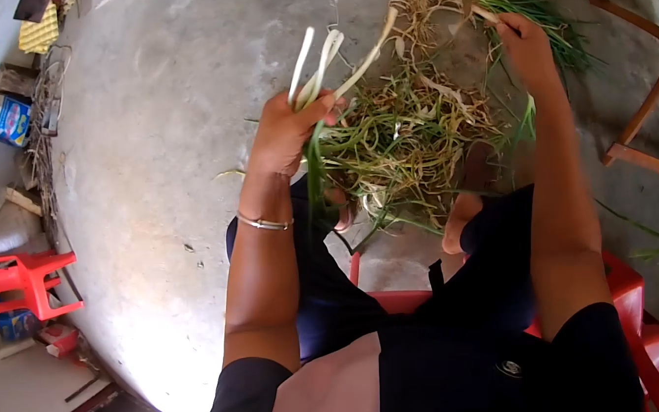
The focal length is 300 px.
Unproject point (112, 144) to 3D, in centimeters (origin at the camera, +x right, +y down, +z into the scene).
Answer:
(-89.4, -23.7, 99.4)

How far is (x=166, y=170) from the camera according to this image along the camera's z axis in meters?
0.96

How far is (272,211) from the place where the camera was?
0.32m

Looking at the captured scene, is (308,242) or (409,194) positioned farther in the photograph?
(409,194)

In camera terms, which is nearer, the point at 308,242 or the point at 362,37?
the point at 308,242

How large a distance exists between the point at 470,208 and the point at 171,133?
0.98 metres

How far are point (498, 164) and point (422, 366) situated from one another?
518 mm

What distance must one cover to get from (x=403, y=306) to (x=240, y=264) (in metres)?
0.37

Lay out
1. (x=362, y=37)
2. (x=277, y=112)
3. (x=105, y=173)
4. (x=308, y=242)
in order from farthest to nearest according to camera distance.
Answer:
(x=105, y=173) → (x=362, y=37) → (x=308, y=242) → (x=277, y=112)

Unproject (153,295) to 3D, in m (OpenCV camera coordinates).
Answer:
(-0.731, 0.392, 1.071)

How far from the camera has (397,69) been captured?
749 millimetres

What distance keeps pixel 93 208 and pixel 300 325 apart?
124.4 centimetres

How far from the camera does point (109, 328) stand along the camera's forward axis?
3.953ft

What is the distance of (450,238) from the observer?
2.318 ft

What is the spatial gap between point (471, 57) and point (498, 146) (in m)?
0.27

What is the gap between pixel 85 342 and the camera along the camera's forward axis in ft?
4.38

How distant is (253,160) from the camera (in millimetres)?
304

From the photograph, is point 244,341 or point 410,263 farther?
point 410,263

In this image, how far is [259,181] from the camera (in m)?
0.30

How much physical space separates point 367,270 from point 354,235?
10.7 cm

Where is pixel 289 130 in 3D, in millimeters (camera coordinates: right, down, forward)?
(-40, -75, 293)

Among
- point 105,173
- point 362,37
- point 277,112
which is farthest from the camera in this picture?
point 105,173

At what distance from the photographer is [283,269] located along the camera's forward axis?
1.105ft
